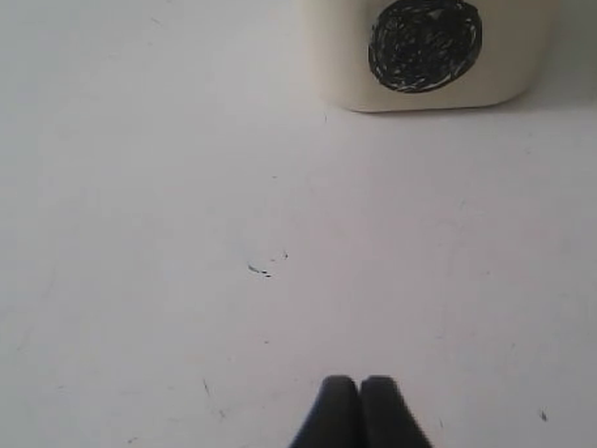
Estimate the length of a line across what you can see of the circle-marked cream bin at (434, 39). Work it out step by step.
True size ≈ 15.1 cm
Opposite edges: (307, 39), (548, 39)
Apparent size = 548 − 307 = 241 px
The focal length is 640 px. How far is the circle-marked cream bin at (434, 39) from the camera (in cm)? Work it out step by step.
Depth = focal length × true size ÷ apparent size = 640 × 15.1 ÷ 241 = 40.1 cm
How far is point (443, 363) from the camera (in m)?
0.277
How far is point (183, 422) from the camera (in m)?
0.260
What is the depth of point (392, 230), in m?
0.343
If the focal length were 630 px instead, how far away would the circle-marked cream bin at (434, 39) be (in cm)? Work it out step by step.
Depth = focal length × true size ÷ apparent size = 630 × 15.1 ÷ 241 = 39.5 cm
